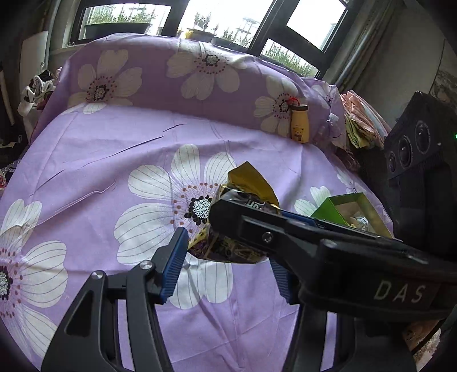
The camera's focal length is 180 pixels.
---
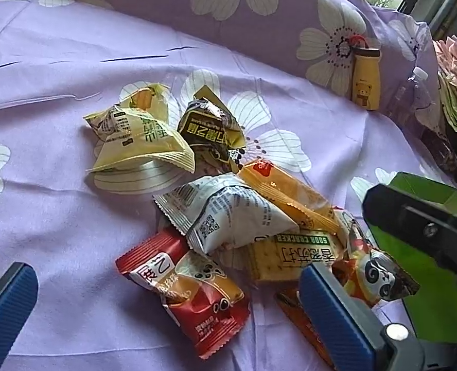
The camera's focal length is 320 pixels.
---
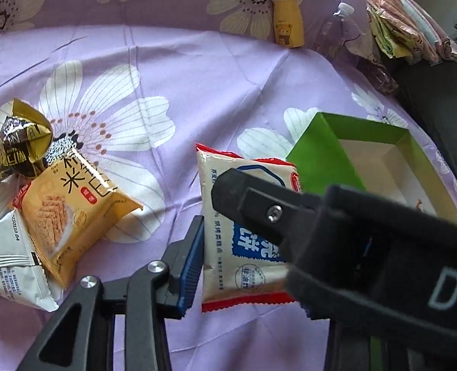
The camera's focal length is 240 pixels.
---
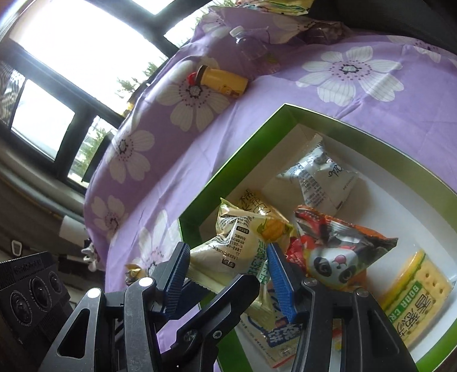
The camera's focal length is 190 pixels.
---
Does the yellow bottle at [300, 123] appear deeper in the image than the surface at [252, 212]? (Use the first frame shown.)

yes

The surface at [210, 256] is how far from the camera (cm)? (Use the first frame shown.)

11.0 centimeters

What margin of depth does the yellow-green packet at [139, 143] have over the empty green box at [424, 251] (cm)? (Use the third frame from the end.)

11.1 centimeters

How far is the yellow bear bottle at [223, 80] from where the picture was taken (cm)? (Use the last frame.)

43.7 centimeters

